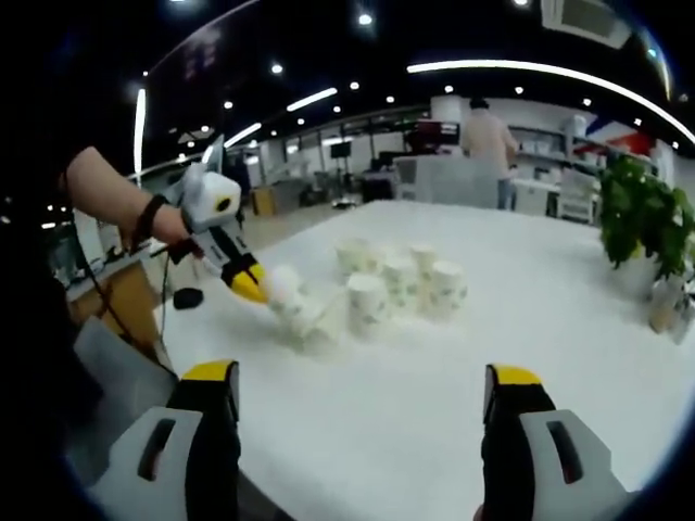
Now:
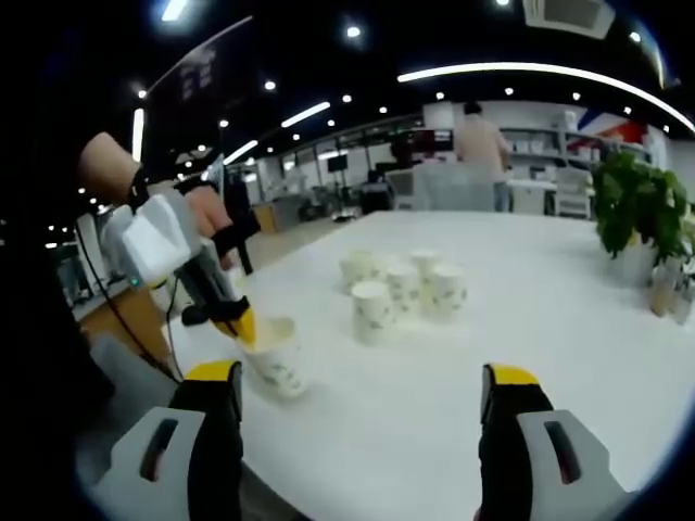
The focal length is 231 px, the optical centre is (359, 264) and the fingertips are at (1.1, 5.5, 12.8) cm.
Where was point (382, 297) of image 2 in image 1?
[378, 291]
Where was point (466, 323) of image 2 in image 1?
[464, 323]
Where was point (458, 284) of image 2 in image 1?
[458, 283]
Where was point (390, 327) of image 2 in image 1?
[385, 322]
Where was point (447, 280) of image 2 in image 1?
[447, 278]
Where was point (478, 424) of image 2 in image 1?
[480, 424]
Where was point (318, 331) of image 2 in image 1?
[311, 321]
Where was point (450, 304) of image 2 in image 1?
[448, 303]
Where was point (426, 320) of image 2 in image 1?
[423, 317]
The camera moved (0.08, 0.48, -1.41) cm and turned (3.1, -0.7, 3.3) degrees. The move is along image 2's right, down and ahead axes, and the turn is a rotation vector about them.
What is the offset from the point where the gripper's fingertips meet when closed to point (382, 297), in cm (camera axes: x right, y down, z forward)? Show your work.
Same point in image 1: (378, 291)
Lens distortion: small
Corrected for the turn = (378, 291) rotated by (-3.1, 0.7, -3.3) degrees = (383, 303)
Shift in y = 303 - 297 = 6 px, too small to triangulate
Depth ≈ 30.4 cm
Right of the camera ≈ 3.1 cm
Down from the camera ≈ 4.5 cm
From the fingertips = (right, down, depth) - fingertips = (3.1, 4.5, 30.4) - (1.1, 5.5, 12.8) = (2.0, -1.0, 17.6) cm
Between the fingers? no
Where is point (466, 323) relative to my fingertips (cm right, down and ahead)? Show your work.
Same point in image 1: (464, 323)
Lens distortion: small
Corrected for the turn = (464, 323) rotated by (-3.1, 0.7, -3.3) degrees = (473, 330)
Shift in x = 473 - 466 = 7 px, too small to triangulate
Depth ≈ 32.7 cm
Right of the camera ≈ 16.9 cm
Down from the camera ≈ 9.4 cm
From the fingertips = (right, down, depth) - fingertips = (16.9, 9.4, 32.7) - (1.1, 5.5, 12.8) = (15.8, 3.9, 19.9) cm
Between the fingers? no
